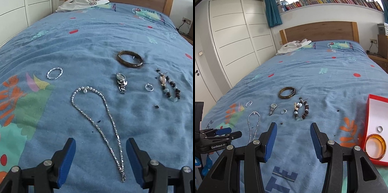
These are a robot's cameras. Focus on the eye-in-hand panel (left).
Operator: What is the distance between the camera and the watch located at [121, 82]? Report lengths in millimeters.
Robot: Roughly 244 millimeters
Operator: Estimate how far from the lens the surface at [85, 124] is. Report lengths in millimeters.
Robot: Roughly 186 millimeters
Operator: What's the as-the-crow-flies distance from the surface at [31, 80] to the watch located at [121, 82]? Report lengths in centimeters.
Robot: Roughly 21 centimeters
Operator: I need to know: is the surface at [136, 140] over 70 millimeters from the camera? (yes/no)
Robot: Yes
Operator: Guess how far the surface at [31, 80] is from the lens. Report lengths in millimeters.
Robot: Roughly 249 millimeters
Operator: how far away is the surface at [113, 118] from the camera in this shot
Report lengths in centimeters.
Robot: Roughly 19 centimeters
